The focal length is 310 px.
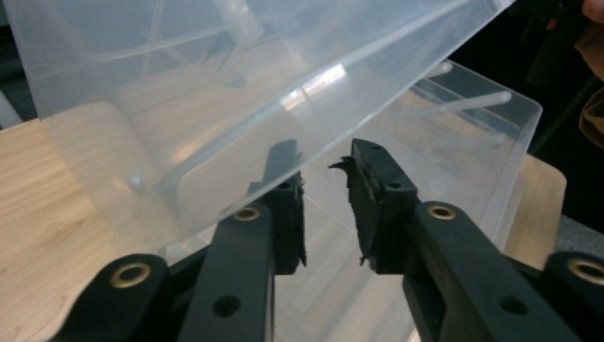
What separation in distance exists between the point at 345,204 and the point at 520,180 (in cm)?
29.8

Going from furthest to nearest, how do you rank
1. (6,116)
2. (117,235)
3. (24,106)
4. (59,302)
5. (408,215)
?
(24,106)
(6,116)
(117,235)
(59,302)
(408,215)

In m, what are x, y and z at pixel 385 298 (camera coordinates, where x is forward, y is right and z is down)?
(0.308, 0.083, 0.127)

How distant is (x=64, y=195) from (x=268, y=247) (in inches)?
14.14

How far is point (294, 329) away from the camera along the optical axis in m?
0.275

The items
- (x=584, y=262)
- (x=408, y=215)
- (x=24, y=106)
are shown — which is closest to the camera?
(x=584, y=262)

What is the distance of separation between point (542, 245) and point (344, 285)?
27.5cm

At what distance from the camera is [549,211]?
0.434 metres

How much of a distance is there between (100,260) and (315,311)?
0.208 m

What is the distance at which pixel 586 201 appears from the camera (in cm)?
102.4

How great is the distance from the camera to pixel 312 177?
0.398 m

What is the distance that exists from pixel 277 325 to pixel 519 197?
0.389 metres

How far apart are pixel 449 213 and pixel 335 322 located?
0.803 feet

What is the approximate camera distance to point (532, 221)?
1.363 ft

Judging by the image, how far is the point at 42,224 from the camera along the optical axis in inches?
11.92

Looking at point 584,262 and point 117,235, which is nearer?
point 584,262

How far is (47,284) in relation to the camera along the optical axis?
26.8cm

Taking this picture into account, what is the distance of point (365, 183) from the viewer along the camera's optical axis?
9.5 cm

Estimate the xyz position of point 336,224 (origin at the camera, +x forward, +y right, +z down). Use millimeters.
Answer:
(359, 40, 61)

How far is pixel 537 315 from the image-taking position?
48 mm

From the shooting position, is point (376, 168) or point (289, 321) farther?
point (289, 321)

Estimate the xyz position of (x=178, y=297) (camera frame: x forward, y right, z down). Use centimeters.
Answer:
(6.6, -2.6, 2.7)

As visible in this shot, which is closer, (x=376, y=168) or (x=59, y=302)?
(x=376, y=168)
